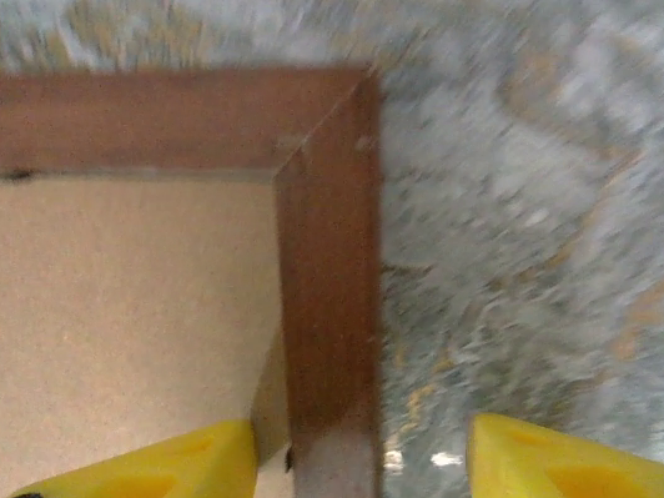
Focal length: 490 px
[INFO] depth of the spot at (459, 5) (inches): 3.0
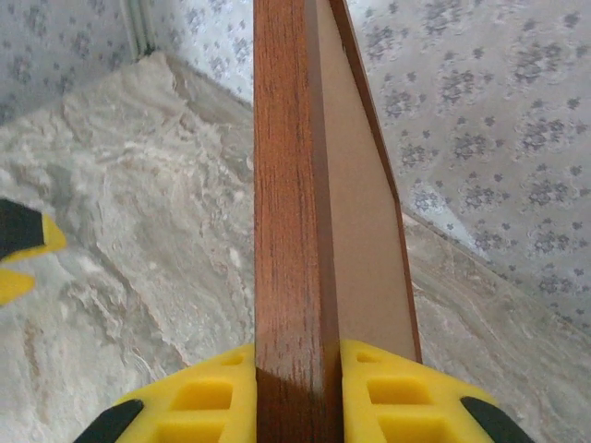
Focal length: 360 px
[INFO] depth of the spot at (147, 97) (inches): 26.3
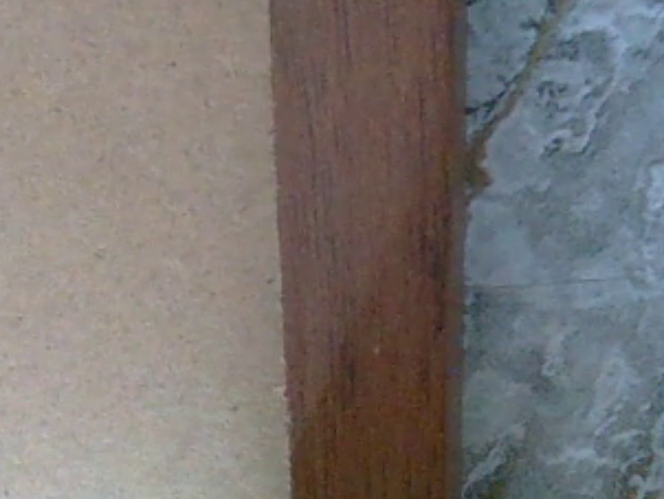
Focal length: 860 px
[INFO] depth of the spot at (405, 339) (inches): 3.1
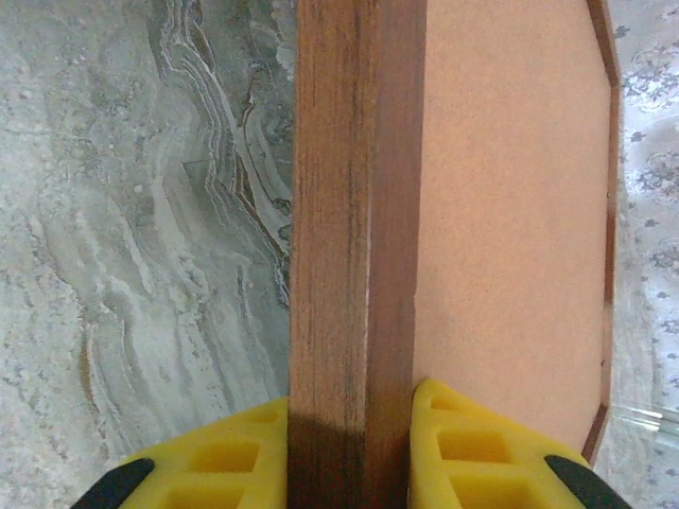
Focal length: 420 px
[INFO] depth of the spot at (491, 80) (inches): 5.6
